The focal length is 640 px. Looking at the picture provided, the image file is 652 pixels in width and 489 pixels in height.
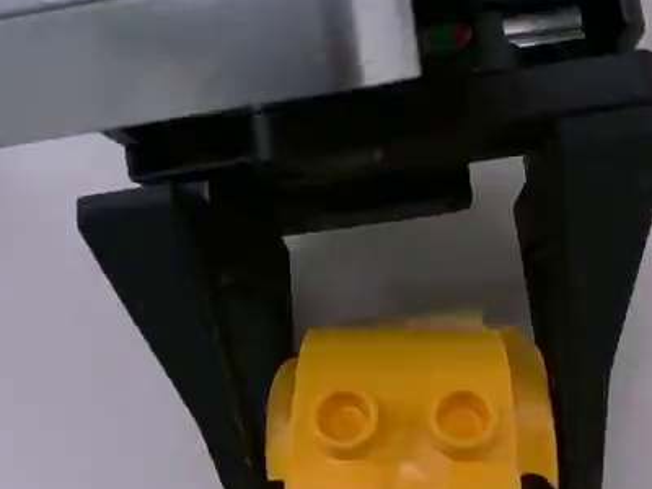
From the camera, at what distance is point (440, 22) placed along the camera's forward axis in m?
0.107

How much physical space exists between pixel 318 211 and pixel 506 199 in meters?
0.064

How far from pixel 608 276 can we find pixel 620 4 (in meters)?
0.046

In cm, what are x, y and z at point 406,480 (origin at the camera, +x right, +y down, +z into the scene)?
(1.1, 3.1, 8.3)

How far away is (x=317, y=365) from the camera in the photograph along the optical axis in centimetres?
9.7

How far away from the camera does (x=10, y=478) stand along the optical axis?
0.160 meters

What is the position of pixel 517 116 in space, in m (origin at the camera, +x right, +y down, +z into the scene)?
(0.030, -0.020, 0.098)

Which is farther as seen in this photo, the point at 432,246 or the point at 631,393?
the point at 432,246

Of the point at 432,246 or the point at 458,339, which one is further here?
the point at 432,246

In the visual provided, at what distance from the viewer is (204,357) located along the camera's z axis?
117mm

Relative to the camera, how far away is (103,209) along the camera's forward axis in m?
0.110

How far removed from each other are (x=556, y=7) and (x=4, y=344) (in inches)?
6.43

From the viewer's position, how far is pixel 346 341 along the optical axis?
101 mm

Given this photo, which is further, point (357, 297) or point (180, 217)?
point (357, 297)

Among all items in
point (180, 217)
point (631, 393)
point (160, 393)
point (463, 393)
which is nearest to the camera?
point (463, 393)

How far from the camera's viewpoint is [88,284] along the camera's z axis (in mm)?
190

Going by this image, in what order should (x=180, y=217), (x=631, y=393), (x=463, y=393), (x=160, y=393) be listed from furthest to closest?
(x=160, y=393), (x=631, y=393), (x=180, y=217), (x=463, y=393)

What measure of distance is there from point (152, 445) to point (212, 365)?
0.169ft

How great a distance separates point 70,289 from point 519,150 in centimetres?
13.8

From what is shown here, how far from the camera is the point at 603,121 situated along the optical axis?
9.4 centimetres

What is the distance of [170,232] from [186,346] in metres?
0.021

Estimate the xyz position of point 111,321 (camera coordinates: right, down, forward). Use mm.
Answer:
(-58, 21, 181)

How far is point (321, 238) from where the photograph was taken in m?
0.181
